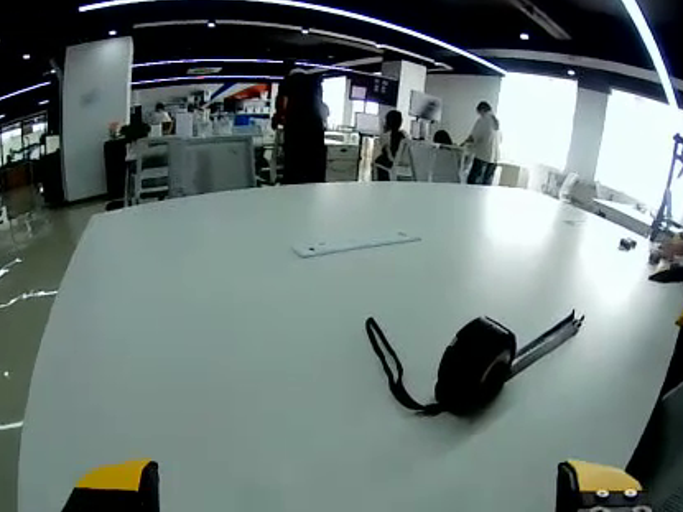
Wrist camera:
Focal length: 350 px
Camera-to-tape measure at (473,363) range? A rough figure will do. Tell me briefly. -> 1 ft from the camera.
